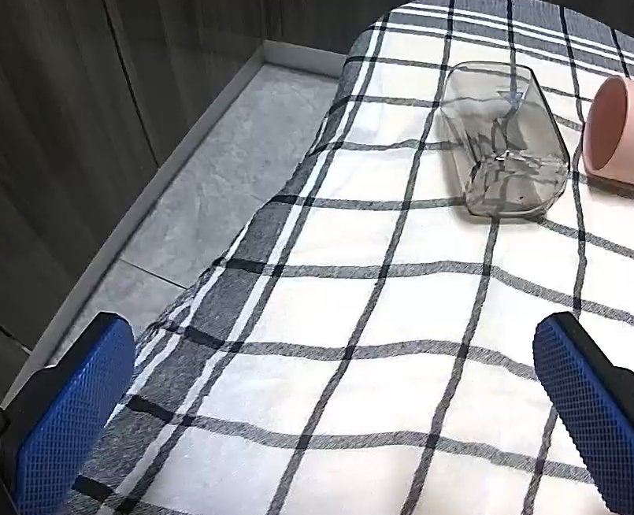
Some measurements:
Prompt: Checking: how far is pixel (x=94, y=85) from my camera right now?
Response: 23.2 in

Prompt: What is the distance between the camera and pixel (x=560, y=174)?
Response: 9.8 in

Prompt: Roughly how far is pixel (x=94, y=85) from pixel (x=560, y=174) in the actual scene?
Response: 23.5 in

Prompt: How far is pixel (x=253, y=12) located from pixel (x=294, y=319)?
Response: 35.0 in

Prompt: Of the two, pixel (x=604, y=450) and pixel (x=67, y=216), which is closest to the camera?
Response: Pixel (x=604, y=450)

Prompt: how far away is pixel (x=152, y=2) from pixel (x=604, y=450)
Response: 29.9 in

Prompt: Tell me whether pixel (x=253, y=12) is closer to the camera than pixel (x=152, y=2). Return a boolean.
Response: False

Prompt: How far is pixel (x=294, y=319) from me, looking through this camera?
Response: 10.0 in

